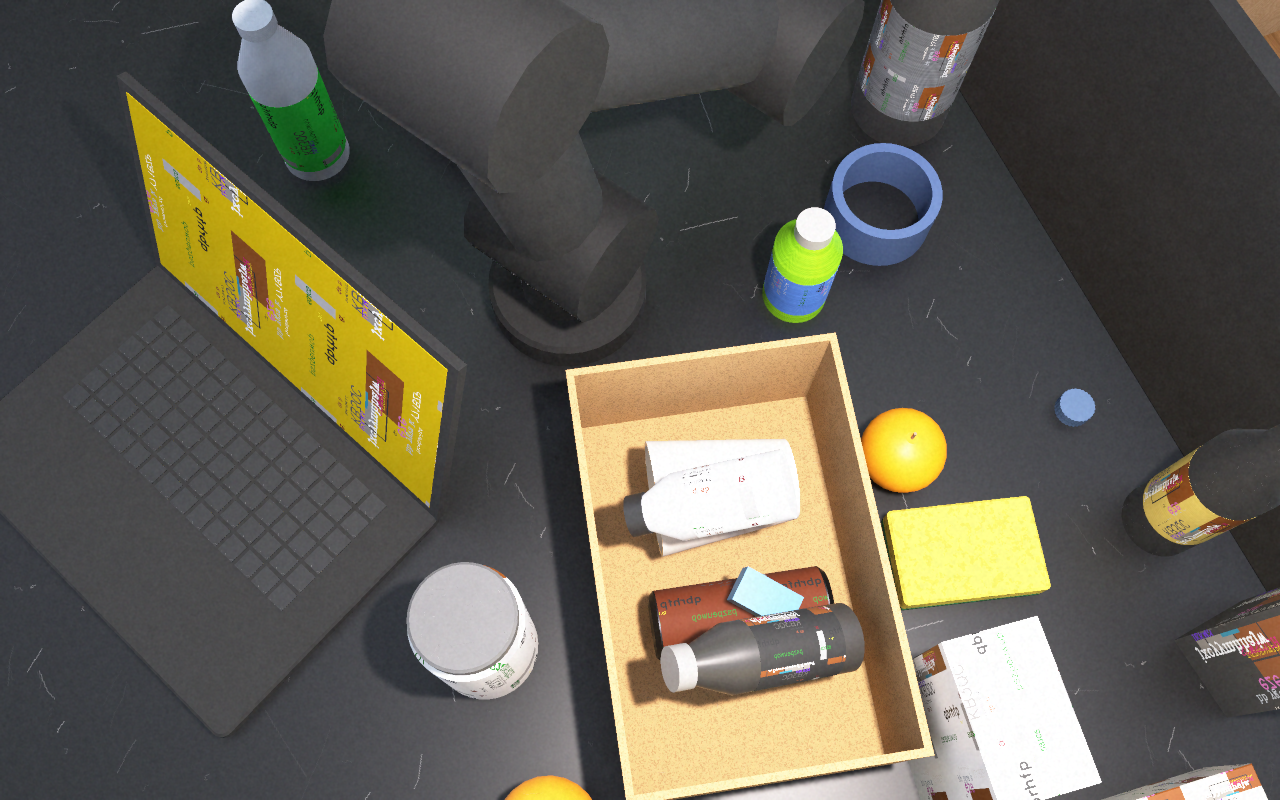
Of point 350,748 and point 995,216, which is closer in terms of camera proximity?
point 350,748

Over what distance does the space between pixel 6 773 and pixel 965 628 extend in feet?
2.38

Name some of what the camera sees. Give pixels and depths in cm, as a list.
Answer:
- laptop [230, 435]: 90.5 cm
- sponge [965, 553]: 86.5 cm

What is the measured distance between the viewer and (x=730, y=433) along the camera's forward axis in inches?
36.23

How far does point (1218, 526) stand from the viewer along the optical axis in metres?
0.80

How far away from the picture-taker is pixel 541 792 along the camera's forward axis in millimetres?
767

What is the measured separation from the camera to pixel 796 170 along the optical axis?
1011mm

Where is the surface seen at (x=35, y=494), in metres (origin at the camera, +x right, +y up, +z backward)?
(-0.478, -0.075, -0.887)

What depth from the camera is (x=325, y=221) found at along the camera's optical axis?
988 mm

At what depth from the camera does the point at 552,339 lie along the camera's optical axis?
2.996 feet

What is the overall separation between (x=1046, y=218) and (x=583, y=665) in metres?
0.72

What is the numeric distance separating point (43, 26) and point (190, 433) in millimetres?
455

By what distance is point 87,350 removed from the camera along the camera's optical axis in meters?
0.93

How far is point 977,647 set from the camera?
0.69 meters

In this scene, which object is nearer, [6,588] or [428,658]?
[428,658]

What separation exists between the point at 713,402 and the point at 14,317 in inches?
23.49

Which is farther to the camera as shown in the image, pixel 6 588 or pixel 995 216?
pixel 995 216

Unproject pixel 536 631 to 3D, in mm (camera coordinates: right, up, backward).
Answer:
(-80, -178, -866)
